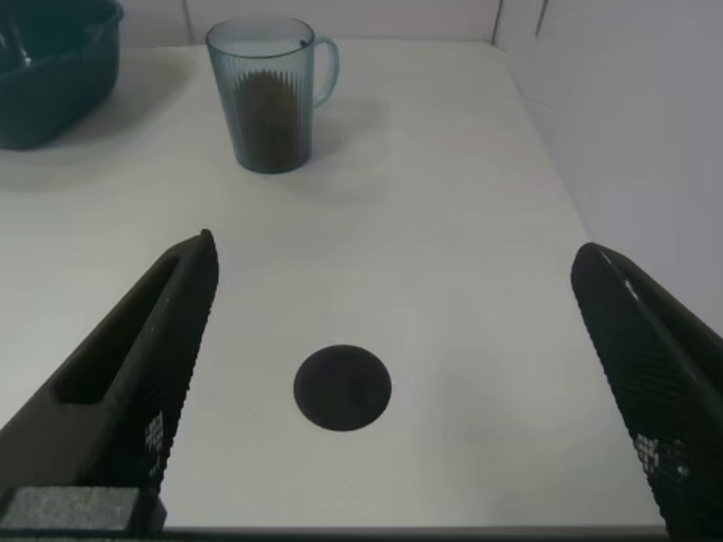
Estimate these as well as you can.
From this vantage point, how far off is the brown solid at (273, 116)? It's about 39.4 cm away.
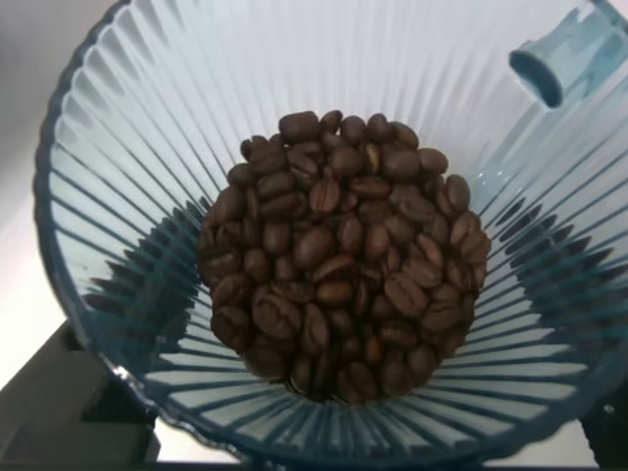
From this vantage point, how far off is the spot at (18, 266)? It's about 16.5 cm away.
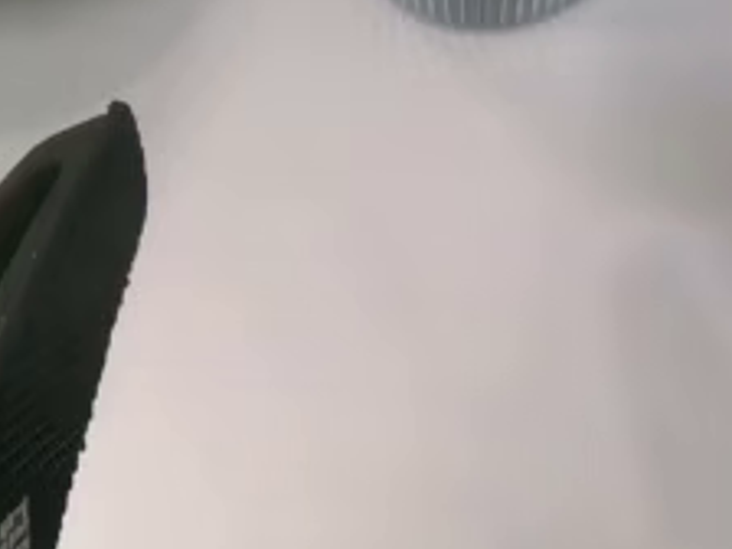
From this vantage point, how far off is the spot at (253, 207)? It's about 26.3 cm away.
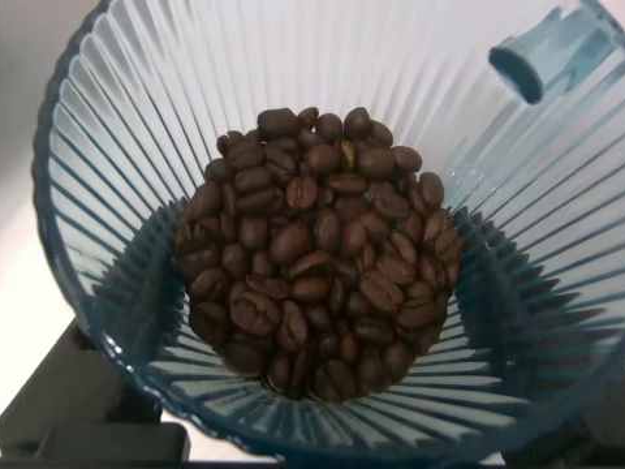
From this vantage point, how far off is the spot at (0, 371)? It's about 15.4 cm away.
